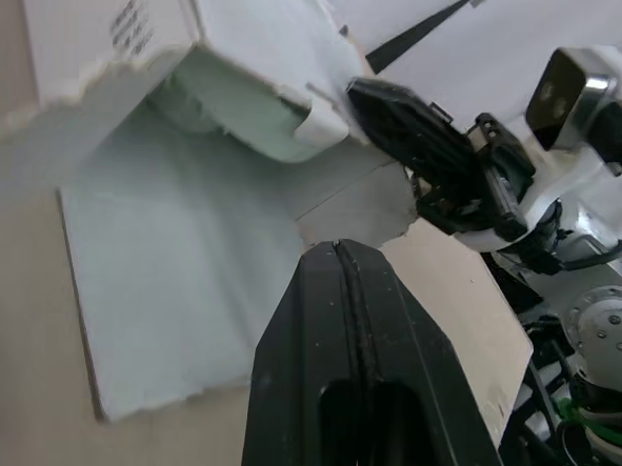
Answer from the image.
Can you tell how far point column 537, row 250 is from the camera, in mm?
I'd estimate 235 mm.

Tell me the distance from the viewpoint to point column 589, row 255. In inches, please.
Estimated at 9.4 in.

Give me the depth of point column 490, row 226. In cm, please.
Point column 490, row 226 sits about 21.6 cm away.

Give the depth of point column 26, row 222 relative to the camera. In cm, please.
13.5 cm, roughly.

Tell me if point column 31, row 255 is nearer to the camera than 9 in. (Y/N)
Y.

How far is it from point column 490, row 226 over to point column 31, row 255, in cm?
About 20.4 cm apart.

